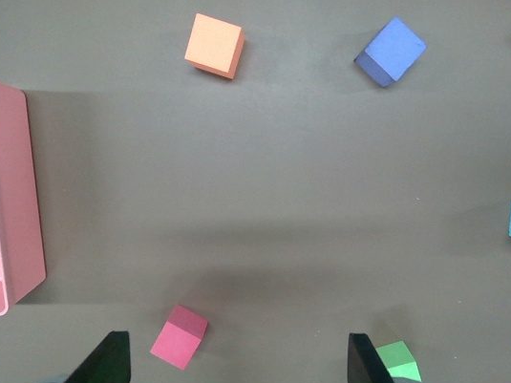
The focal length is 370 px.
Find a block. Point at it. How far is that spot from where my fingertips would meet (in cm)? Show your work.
Where the fingertips would meet: pixel (240, 341), depth ≈ 16.4 cm
Block: pixel (217, 40), depth ≈ 47.7 cm
Forward = object depth - fingertip depth = 47.7 - 16.4 = 31.3 cm
Right of the fingertips ≈ -5.0 cm
Down from the fingertips ≈ -27.1 cm
Distance = √(forward² + right² + down²) = √(31.3² + (-5.0)² + (-27.1)²) = 41.7 cm
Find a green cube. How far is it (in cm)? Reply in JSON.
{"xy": [399, 362], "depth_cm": 55.7}
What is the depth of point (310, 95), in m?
0.55
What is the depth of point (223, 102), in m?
0.55
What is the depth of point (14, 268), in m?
0.51
